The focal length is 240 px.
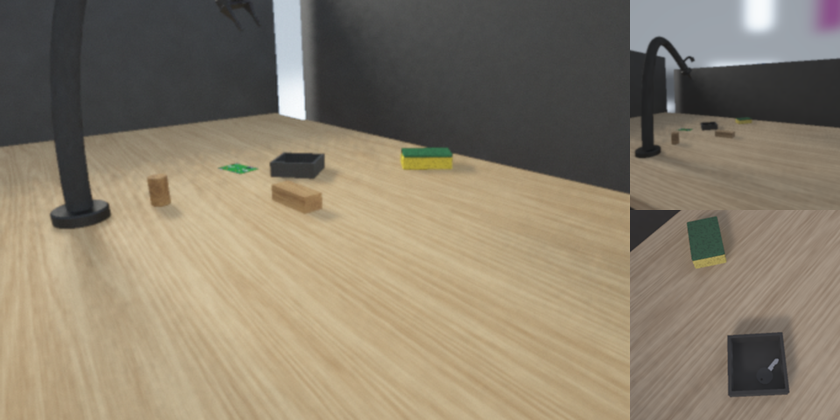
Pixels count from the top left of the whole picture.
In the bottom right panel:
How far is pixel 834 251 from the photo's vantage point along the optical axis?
1.587ft

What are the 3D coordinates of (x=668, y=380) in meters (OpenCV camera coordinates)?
(-0.112, 0.111, 0.408)

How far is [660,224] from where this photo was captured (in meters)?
0.724

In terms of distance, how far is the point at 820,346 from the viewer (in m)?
0.407

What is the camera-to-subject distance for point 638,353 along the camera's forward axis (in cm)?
43.2

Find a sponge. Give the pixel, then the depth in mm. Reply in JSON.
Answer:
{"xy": [705, 242], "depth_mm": 481}

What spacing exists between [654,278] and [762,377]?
0.971ft

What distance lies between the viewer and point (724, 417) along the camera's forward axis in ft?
1.232

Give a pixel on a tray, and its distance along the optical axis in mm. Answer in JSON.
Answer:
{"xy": [753, 360], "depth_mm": 405}

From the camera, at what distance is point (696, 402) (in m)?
0.388

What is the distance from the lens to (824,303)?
17.27 inches

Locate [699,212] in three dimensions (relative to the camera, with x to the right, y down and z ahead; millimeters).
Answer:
(-84, -242, 563)

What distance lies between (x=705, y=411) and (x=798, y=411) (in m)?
0.145

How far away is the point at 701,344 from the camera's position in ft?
1.405
